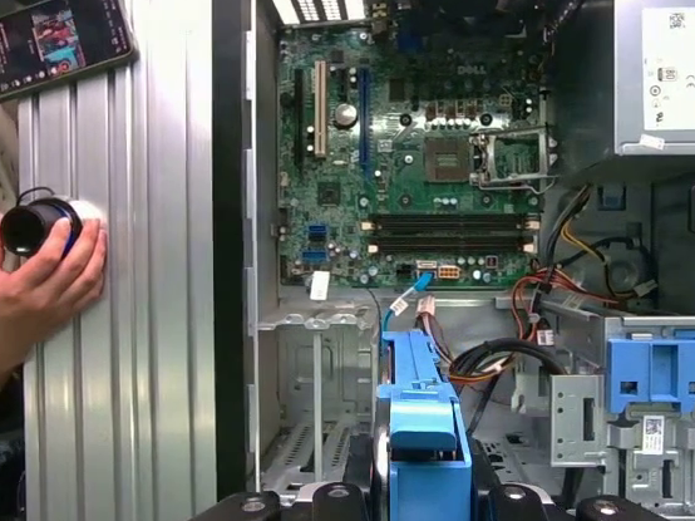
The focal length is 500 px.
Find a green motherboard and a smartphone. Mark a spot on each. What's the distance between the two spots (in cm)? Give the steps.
Green motherboard: pixel (409, 147), depth ≈ 46.2 cm
Smartphone: pixel (72, 35), depth ≈ 48.1 cm
Difference across the image ≈ 34.9 cm
Depth difference = 48.1 - 46.2 = 1.9 cm
Distance = √(difference across the image² + depth difference²) = √(34.9² + 1.9²) = 35.0 cm
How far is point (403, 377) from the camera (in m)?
0.174
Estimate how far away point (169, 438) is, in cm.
49.7
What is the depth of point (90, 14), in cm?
47.9
